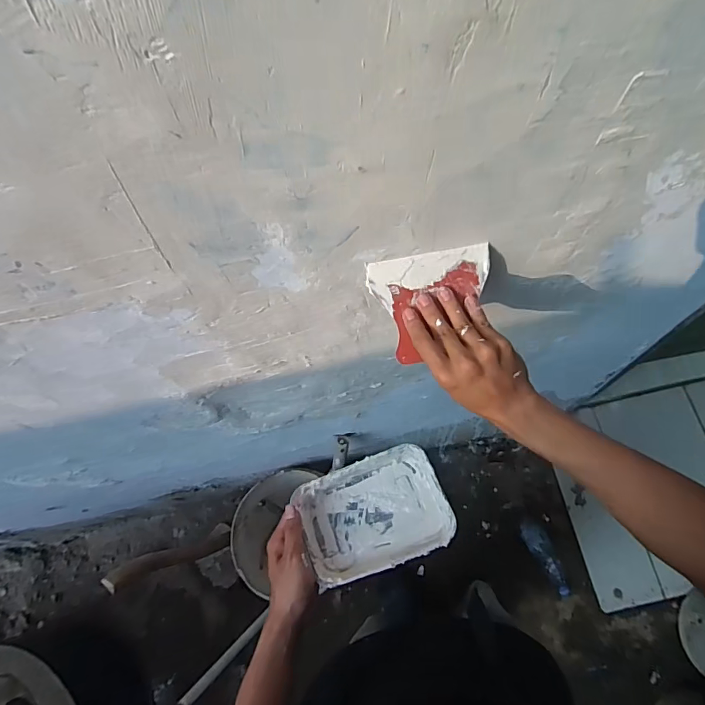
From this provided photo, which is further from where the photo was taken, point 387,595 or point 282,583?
point 387,595

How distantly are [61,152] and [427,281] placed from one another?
308 millimetres

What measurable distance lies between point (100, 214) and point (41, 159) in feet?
0.166

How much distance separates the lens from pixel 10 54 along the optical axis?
23.1 cm

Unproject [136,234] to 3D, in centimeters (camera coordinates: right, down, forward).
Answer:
(-16.2, -8.9, 35.9)

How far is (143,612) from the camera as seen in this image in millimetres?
1538

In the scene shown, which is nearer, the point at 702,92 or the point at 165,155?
the point at 165,155

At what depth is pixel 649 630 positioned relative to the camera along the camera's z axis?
4.510 ft

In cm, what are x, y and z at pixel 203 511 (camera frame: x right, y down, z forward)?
(-50.6, 54.4, 160.6)

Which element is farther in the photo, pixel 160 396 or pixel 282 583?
pixel 160 396

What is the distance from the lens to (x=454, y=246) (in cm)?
44.9

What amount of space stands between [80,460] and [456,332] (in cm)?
77.8

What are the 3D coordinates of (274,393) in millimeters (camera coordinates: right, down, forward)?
(-124, 67, 756)

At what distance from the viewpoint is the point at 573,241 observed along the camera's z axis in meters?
0.488

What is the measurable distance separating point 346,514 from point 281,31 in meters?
0.495

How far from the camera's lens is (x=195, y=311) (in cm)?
47.5

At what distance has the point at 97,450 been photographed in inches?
33.91

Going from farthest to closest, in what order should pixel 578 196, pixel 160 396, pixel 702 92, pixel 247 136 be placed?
1. pixel 160 396
2. pixel 578 196
3. pixel 702 92
4. pixel 247 136

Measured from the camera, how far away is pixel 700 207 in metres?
0.471

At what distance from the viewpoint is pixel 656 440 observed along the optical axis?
1.585 metres

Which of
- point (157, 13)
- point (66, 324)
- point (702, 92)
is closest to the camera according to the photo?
point (157, 13)

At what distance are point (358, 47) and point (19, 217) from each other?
25.0cm

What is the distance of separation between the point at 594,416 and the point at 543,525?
427mm
